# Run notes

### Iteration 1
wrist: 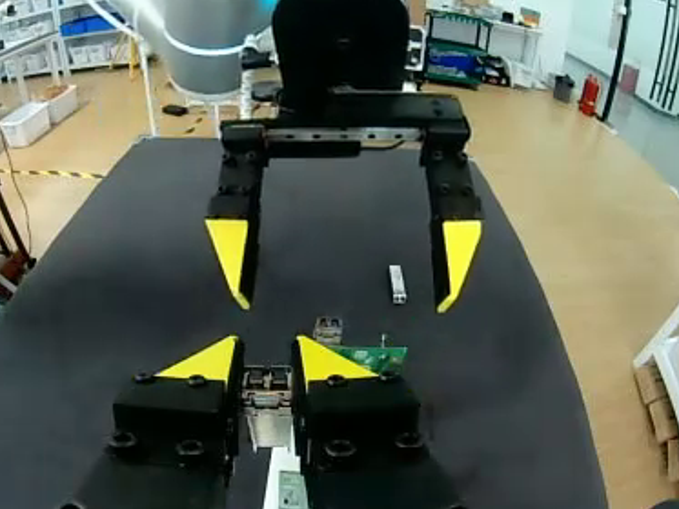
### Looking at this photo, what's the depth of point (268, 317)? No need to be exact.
0.41 m.

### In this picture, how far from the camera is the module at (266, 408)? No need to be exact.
0.11 m.

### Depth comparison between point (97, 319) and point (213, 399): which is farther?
Point (97, 319).


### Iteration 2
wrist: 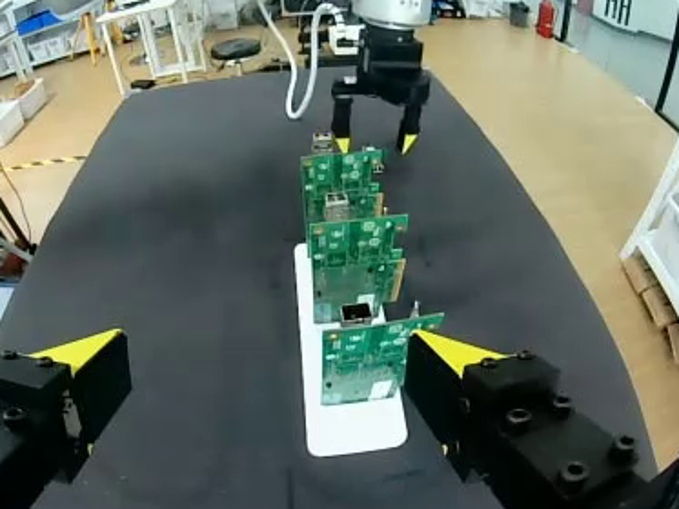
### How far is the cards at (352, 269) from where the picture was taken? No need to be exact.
0.28 m.

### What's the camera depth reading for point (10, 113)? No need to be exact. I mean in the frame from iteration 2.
1.96 m.


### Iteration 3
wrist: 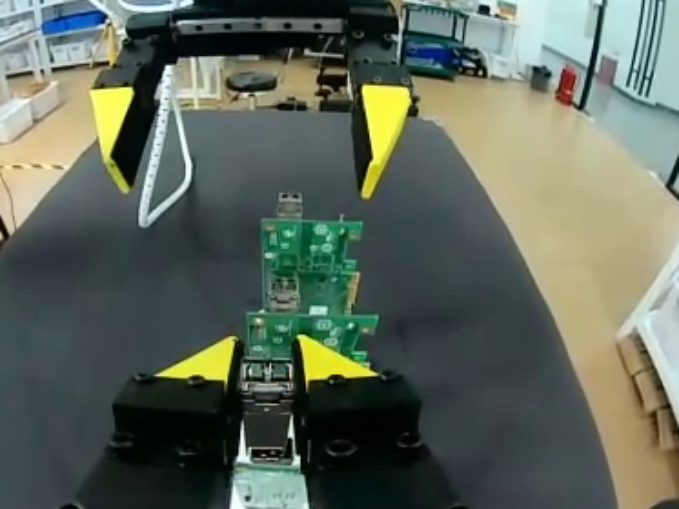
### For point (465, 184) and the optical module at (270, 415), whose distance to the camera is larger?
Point (465, 184).

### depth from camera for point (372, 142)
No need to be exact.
0.13 m.

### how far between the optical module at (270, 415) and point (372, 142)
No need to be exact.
0.10 m.

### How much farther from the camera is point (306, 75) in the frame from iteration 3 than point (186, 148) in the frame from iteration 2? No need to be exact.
2.59 m.

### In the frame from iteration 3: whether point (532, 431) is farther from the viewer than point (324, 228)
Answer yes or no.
Yes.

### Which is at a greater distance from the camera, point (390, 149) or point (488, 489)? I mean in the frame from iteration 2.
Point (390, 149).

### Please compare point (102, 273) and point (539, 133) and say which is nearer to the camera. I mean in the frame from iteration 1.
Point (102, 273).

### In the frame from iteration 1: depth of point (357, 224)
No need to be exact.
0.54 m.

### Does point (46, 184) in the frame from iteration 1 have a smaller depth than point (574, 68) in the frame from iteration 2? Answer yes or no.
Yes.

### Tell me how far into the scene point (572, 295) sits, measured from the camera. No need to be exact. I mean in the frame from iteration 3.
1.45 m.

